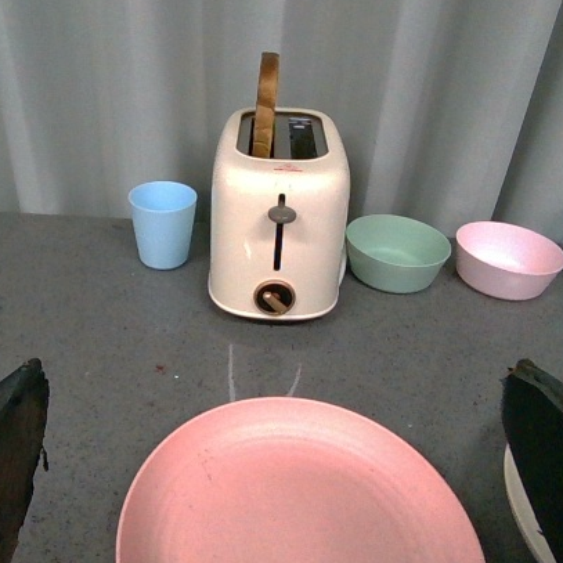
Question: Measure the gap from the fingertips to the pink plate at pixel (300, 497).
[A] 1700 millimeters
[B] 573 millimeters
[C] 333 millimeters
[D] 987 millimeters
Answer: [C] 333 millimeters

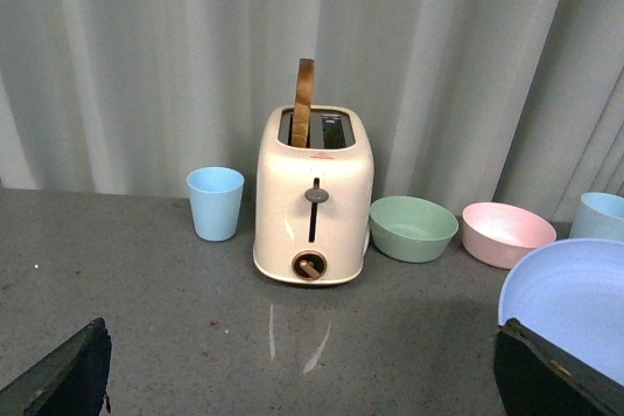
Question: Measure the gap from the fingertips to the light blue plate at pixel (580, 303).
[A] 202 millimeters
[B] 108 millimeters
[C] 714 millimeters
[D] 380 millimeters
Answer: [D] 380 millimeters

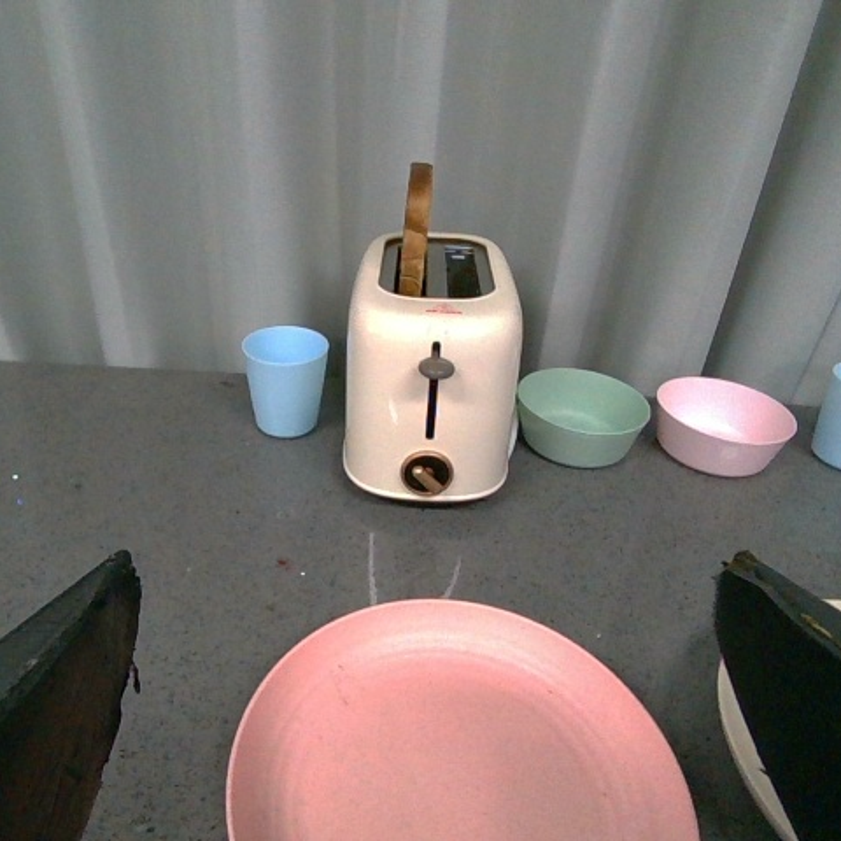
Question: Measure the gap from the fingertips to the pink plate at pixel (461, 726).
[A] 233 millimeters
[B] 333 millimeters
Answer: [B] 333 millimeters

